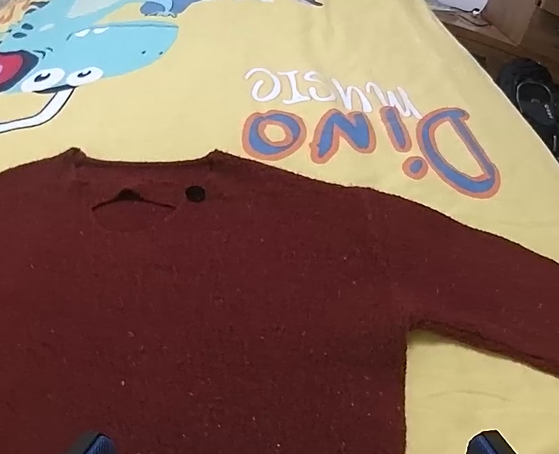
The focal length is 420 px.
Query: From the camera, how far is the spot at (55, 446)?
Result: 25.7 centimeters
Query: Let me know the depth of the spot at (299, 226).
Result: 41.2 centimeters
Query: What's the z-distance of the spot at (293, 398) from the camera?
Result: 30.4 centimeters
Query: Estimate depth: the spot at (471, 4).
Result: 168.7 centimeters
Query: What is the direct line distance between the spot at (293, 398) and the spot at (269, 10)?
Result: 91.6 centimeters
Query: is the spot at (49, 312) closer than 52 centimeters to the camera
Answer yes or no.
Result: Yes
